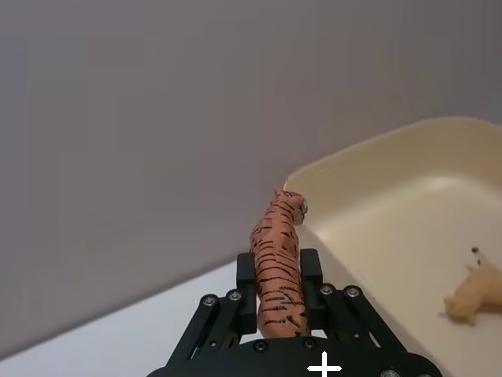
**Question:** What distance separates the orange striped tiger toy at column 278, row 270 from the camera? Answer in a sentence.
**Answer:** Along the camera's viewing axis, the orange striped tiger toy at column 278, row 270 is 16 centimeters out.

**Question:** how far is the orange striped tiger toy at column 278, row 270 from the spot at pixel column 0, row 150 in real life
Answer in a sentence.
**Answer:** The real-world distance between the spot at pixel column 0, row 150 and the orange striped tiger toy at column 278, row 270 is approximately 22 centimeters.

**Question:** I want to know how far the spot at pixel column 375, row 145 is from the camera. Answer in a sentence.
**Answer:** The spot at pixel column 375, row 145 appears at a camera distance of 39 centimeters.

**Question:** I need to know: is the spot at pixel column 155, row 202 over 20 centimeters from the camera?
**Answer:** yes

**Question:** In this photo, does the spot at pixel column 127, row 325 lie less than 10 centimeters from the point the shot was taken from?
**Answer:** no

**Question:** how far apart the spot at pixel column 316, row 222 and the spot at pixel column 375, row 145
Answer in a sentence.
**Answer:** The Euclidean distance from the spot at pixel column 316, row 222 to the spot at pixel column 375, row 145 measures 11 centimeters.

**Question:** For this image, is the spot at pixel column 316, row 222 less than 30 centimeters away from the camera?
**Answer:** no

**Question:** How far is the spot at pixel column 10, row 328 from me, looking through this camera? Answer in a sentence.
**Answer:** Seen from the camera, the spot at pixel column 10, row 328 lies at a depth of 31 centimeters.

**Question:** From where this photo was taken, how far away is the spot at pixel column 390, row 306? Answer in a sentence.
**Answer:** The estimated depth of the spot at pixel column 390, row 306 from the camera is 29 centimeters.

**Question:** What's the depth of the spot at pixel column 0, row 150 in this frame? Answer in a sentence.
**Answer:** The distance between the lens and the spot at pixel column 0, row 150 is 25 centimeters.

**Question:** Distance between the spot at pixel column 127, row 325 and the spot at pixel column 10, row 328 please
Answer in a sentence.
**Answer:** As the crow flies, the spot at pixel column 127, row 325 to the spot at pixel column 10, row 328 is 9 centimeters.

